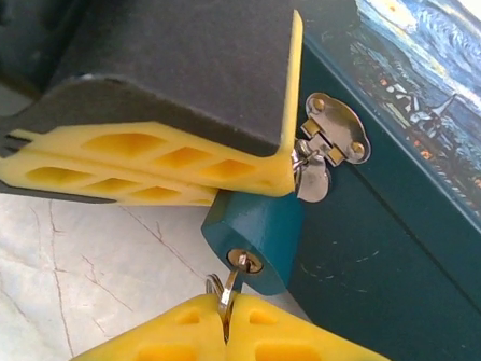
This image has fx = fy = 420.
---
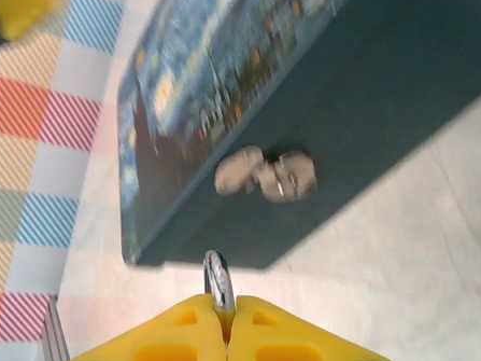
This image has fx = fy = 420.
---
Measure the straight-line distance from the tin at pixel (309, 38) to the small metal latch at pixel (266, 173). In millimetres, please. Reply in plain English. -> The Euclidean distance from the tin at pixel (309, 38) to the small metal latch at pixel (266, 173) measures 55 millimeters.
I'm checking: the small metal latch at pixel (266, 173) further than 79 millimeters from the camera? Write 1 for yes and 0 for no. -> 1
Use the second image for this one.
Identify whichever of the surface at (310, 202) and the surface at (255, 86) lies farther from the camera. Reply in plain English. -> Of the surface at (310, 202) and the surface at (255, 86), the camera is farther from the surface at (310, 202).
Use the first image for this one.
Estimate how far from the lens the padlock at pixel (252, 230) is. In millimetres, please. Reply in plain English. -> The z-distance from the camera to the padlock at pixel (252, 230) is 86 millimeters.
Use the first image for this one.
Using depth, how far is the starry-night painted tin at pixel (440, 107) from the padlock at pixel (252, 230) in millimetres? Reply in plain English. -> A string stretched from the starry-night painted tin at pixel (440, 107) to the padlock at pixel (252, 230) would measure 72 millimeters.
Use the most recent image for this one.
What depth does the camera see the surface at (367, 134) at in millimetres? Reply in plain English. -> As far as I can tell, the surface at (367, 134) is 145 millimeters from the camera.
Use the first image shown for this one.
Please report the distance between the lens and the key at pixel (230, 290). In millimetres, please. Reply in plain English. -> The key at pixel (230, 290) is at a depth of 88 millimeters.
